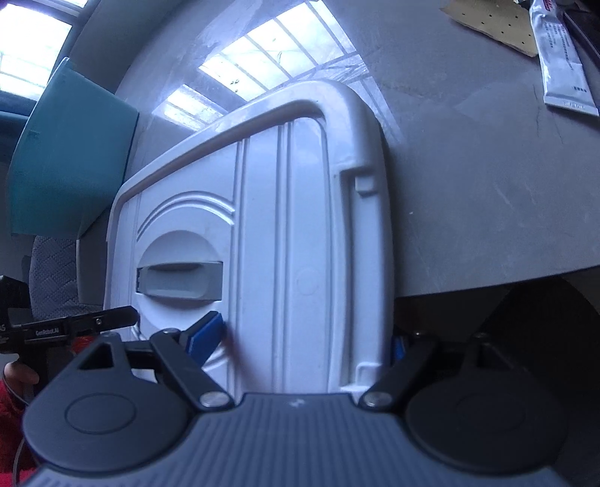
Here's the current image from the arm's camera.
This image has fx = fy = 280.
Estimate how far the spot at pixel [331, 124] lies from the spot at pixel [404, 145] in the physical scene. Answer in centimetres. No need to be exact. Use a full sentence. The vector from the spot at pixel [404, 145] to the spot at pixel [331, 124] has a length of 4 cm.
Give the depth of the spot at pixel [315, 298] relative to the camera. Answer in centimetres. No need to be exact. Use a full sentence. The distance from the camera to the spot at pixel [315, 298] is 12 cm.
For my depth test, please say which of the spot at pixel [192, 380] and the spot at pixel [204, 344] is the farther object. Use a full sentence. In this photo, of the spot at pixel [192, 380] and the spot at pixel [204, 344], the more distant one is the spot at pixel [204, 344].
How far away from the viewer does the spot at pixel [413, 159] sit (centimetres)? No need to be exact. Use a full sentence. The distance between the camera and the spot at pixel [413, 159] comes out to 12 cm.
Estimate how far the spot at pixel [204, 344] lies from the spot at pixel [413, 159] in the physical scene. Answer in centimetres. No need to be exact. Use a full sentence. distance from the spot at pixel [413, 159] to the spot at pixel [204, 344] is roughly 13 cm
